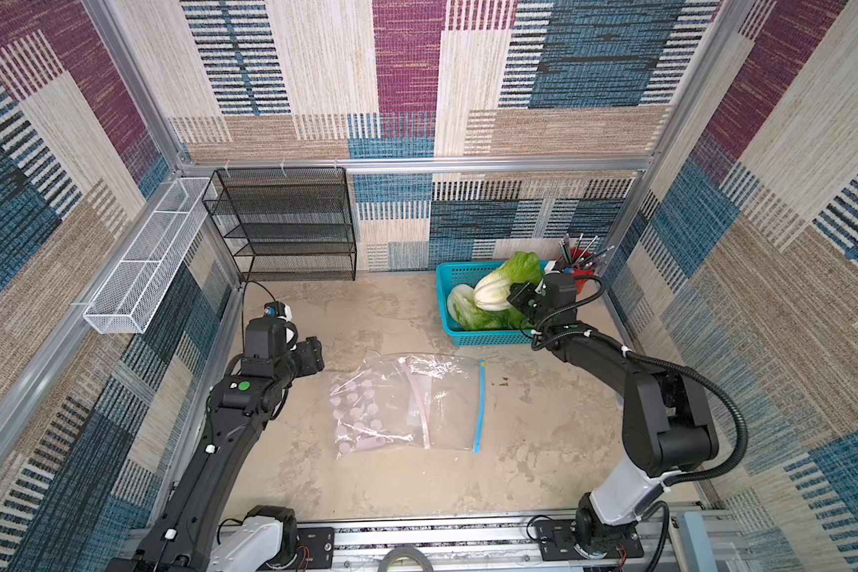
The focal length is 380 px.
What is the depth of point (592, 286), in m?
1.200
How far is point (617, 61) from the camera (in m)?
0.796
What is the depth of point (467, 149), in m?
0.951
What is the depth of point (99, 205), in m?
0.713
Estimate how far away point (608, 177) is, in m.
1.017
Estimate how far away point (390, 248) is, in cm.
119.6
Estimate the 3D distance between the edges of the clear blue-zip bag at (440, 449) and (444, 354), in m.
0.245
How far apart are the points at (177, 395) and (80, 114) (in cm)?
62.1
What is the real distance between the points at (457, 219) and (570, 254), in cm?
35.0
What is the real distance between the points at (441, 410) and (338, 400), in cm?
25.3
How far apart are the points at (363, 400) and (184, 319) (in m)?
0.517
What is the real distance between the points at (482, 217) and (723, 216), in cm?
55.1
